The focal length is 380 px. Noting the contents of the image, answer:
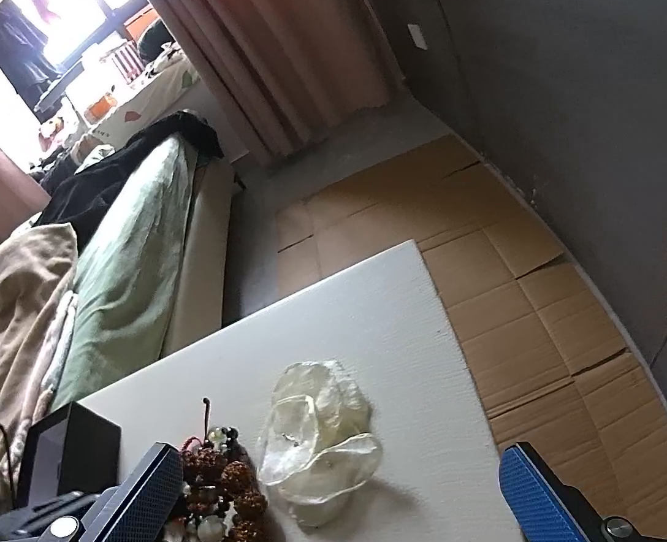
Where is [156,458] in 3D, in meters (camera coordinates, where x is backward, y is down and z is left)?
(-0.088, 0.050, 0.050)

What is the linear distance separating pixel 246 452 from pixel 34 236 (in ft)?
2.382

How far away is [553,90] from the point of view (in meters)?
0.499

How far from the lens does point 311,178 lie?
1.394 metres

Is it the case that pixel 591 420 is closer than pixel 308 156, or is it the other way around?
pixel 591 420

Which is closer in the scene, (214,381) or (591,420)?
(214,381)

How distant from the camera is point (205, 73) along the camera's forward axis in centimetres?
123.4

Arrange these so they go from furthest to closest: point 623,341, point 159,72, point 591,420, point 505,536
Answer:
1. point 159,72
2. point 623,341
3. point 591,420
4. point 505,536

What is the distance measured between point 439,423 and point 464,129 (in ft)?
3.619

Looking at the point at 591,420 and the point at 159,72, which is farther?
the point at 159,72

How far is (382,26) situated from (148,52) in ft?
3.388

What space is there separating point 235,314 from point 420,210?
593 mm

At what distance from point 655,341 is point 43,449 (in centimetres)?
84.3

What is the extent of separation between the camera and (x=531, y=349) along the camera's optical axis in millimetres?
612

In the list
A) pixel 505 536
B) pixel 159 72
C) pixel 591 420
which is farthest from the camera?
pixel 159 72

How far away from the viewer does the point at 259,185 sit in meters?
1.561

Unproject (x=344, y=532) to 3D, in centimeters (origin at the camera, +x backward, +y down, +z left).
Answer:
(-15.7, 13.0, -0.5)

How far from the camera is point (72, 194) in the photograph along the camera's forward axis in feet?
3.160

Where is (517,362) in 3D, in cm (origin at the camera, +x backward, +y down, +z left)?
(-60.8, 15.4, -33.2)

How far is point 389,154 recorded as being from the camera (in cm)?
127.5

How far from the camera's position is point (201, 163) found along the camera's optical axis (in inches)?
47.30

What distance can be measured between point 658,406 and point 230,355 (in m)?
0.653

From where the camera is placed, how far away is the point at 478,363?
0.644 meters
